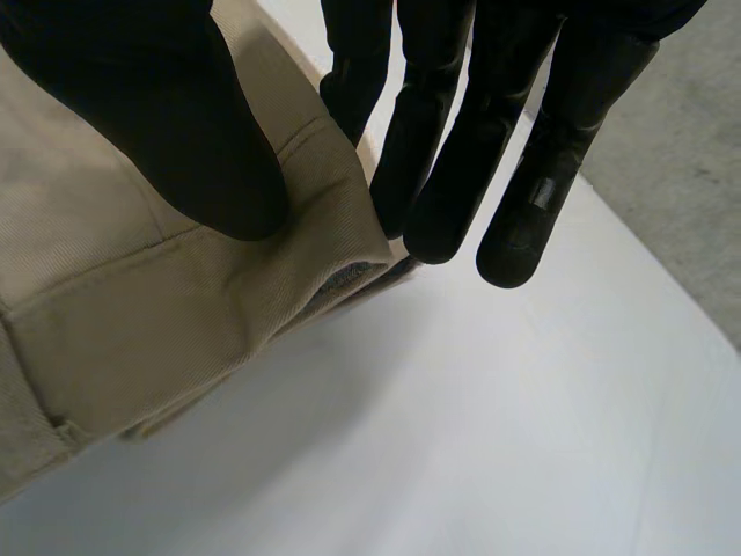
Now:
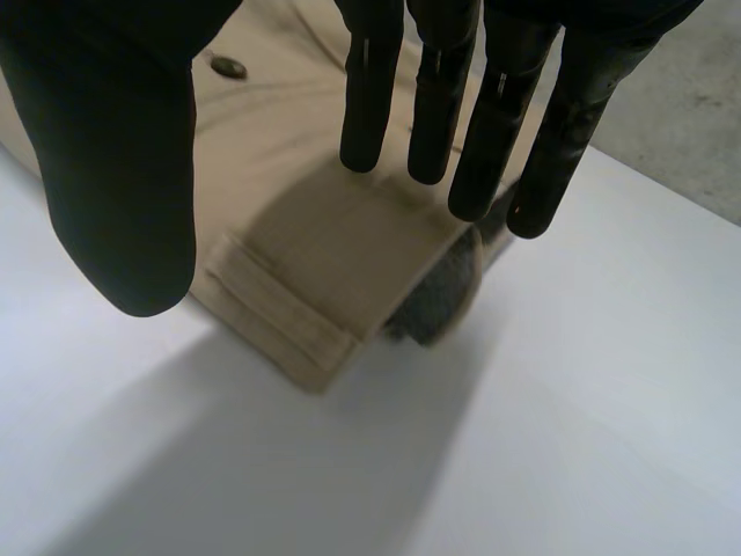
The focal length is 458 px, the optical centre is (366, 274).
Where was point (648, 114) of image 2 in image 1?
[650, 170]
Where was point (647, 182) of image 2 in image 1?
[627, 235]
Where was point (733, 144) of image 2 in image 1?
[716, 224]
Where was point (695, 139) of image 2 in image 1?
[684, 208]
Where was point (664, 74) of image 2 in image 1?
[676, 137]
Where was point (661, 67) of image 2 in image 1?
[676, 130]
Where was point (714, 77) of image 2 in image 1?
[721, 155]
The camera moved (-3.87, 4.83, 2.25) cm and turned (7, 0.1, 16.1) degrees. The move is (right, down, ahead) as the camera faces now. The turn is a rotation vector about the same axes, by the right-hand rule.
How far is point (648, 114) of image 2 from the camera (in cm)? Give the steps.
Match in image 1: (650, 170)
Lens distortion: small
Without the rotation = (650, 170) rotated by (-7, -0.1, -16.1) degrees = (609, 155)
Disparity in y = 155 − 114 = 41 px
Pixels from centre = 155 − 274 = -119 px
Depth = (focal length × move down − pixels from centre × move ahead) / disparity = (458 × 4.83 − (-119) × 2.25) / 41 = (2212.14 − (-267.75)) / 41 = 2479.89 / 41 = 60.5 cm
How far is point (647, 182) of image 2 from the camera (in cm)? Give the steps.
Match in image 1: (627, 235)
Lens distortion: small
Without the rotation = (627, 235) rotated by (-7, -0.1, -16.1) degrees = (610, 221)
Disparity in y = 221 − 182 = 39 px
Pixels from centre = 221 − 274 = -53 px
Depth = (focal length × move down − pixels from centre × move ahead) / disparity = (458 × 4.83 − (-53) × 2.25) / 39 = (2212.14 − (-119.25)) / 39 = 2331.39 / 39 = 59.8 cm
